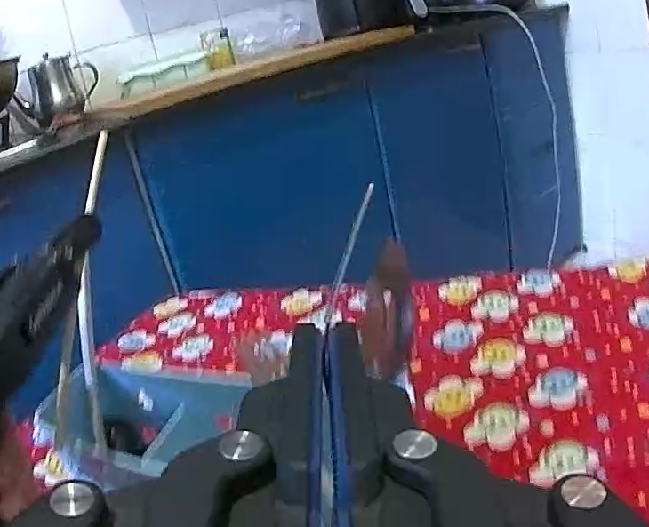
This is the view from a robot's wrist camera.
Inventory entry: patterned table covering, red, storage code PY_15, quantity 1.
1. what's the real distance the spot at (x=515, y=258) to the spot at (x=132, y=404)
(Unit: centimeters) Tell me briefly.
About 128.5 centimetres apart.
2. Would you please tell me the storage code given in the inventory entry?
Storage code PY_15
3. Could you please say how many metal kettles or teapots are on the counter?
There is one metal teapot on the counter.
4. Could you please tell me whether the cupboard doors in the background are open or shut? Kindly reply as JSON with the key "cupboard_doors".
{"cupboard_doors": "shut"}
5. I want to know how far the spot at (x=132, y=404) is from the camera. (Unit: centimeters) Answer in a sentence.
The depth is 30.0 centimetres.
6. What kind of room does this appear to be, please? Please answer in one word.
Kitchen
